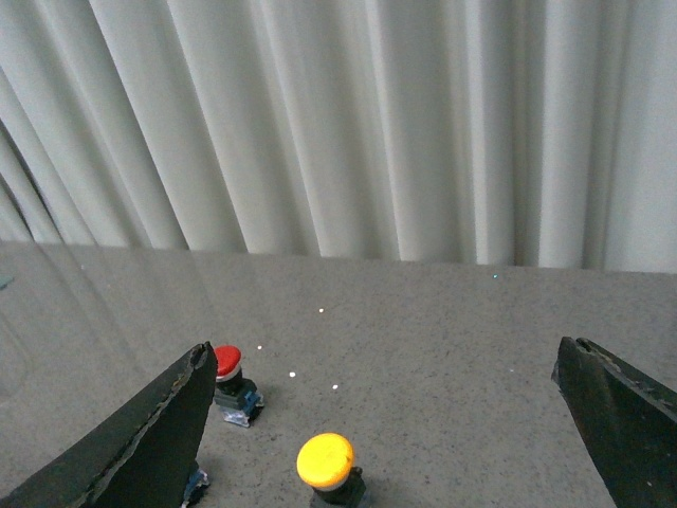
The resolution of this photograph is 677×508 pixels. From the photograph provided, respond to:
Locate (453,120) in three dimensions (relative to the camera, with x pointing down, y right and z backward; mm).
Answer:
(-187, 154, -566)

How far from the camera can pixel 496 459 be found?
1.103 ft

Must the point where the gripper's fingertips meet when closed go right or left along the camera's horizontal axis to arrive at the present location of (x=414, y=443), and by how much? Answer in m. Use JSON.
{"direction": "right", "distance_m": 0.057}

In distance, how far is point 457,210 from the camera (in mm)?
630

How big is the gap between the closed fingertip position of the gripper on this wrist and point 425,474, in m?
0.288

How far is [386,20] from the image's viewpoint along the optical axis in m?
0.489

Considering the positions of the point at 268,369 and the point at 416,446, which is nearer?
the point at 416,446

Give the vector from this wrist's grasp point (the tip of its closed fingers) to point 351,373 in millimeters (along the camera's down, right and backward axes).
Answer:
(101, 6, -357)

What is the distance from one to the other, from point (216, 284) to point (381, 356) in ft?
1.152

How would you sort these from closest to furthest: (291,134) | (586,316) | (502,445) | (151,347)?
(502,445), (586,316), (151,347), (291,134)

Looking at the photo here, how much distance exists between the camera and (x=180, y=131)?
2.348ft

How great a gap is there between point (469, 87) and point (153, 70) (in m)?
0.483

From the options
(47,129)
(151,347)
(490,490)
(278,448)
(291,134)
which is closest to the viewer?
(490,490)

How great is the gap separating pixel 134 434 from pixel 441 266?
0.576m

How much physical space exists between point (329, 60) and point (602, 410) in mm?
574

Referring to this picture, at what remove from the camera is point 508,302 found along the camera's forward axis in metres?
0.509

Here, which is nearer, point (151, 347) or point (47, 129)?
point (151, 347)

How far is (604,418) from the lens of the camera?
0.276 ft

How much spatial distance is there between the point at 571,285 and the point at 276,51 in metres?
0.482

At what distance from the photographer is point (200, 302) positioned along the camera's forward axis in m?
0.662

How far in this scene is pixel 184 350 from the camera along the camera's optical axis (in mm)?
555

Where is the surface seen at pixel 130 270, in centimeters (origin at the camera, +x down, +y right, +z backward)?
(2.3, -41.4, -83.3)

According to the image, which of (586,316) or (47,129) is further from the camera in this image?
(47,129)

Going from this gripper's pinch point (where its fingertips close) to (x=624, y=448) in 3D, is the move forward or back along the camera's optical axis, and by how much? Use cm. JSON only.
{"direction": "back", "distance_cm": 2.1}

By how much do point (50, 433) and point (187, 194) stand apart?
44.5 cm

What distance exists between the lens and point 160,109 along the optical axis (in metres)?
0.692

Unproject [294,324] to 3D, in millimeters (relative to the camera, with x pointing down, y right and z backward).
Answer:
(87, -59, -559)
